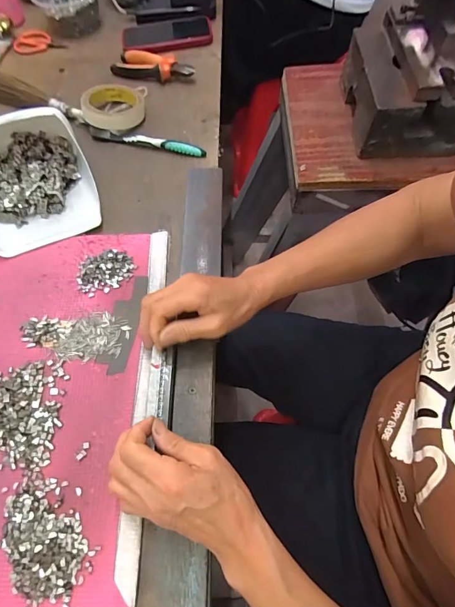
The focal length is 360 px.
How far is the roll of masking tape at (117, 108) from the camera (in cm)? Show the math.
Opposite edges: (80, 108), (145, 108)
Actual size parallel to the image plane ≈ 10.4 cm
Size in pixels = 145 - 80 = 65 px
Distance = focal length · actual size / size in pixels = 360 · 10.4 / 65 = 57.6 cm
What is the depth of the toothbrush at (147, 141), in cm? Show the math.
Opposite edges: (88, 132), (206, 153)
Actual size parallel to the image plane ≈ 18.1 cm
Size in pixels = √((206 - 88)² + (153 - 132)²) = 120 px
Distance = focal length · actual size / size in pixels = 360 · 18.1 / 120 = 54.3 cm
